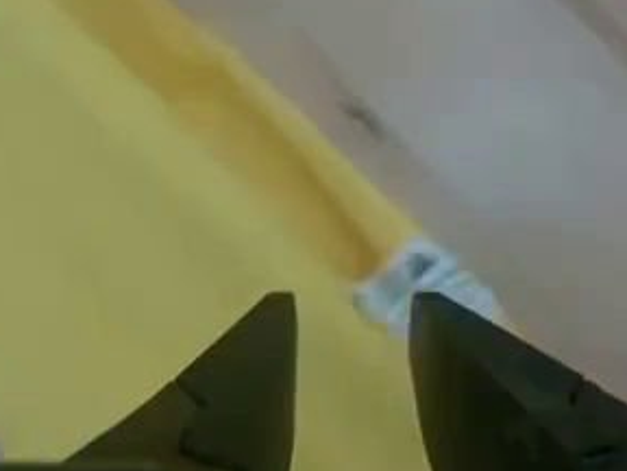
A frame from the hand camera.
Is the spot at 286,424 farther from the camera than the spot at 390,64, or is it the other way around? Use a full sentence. Depth comparison of the spot at 286,424 and the spot at 390,64: the farther is the spot at 390,64.
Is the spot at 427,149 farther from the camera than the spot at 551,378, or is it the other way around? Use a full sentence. Depth comparison of the spot at 427,149 and the spot at 551,378: the farther is the spot at 427,149.
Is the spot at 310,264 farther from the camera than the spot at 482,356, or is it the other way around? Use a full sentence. Depth comparison of the spot at 310,264 and the spot at 482,356: the farther is the spot at 310,264.
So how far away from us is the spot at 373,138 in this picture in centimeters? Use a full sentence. Looking through the camera, the spot at 373,138 is about 16.4 cm away.
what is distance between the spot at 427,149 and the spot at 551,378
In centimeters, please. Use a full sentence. The spot at 551,378 lies at a distance from the spot at 427,149 of about 9.2 cm.
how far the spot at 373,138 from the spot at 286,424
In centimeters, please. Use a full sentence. From the spot at 373,138 to the spot at 286,424 it is 9.2 cm.
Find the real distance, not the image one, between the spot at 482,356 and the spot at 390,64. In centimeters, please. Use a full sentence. In the real scene, the spot at 482,356 and the spot at 390,64 are separated by 9.9 cm, point to point.
